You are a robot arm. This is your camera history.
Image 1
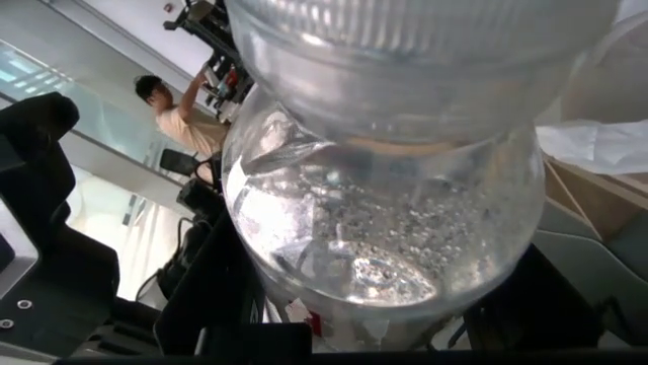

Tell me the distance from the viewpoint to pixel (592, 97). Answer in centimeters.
51.4 centimetres

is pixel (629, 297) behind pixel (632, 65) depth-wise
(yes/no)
yes

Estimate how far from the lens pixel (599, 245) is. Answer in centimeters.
88.4 centimetres

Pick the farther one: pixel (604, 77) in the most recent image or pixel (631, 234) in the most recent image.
pixel (631, 234) in the most recent image

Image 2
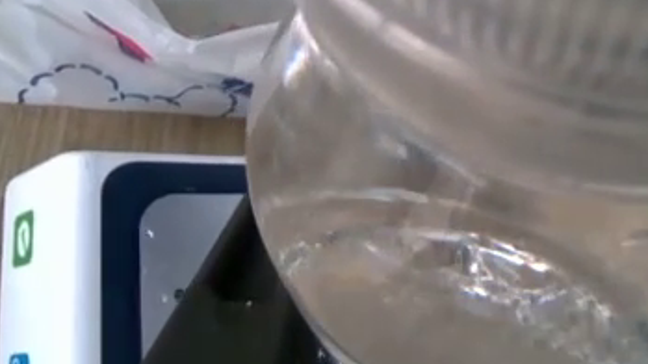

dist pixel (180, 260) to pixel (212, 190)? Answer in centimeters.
3.0 centimetres

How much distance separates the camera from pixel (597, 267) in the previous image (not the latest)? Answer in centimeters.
86.6 centimetres

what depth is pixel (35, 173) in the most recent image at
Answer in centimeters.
23.6 centimetres

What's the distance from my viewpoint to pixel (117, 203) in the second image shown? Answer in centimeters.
22.4 centimetres

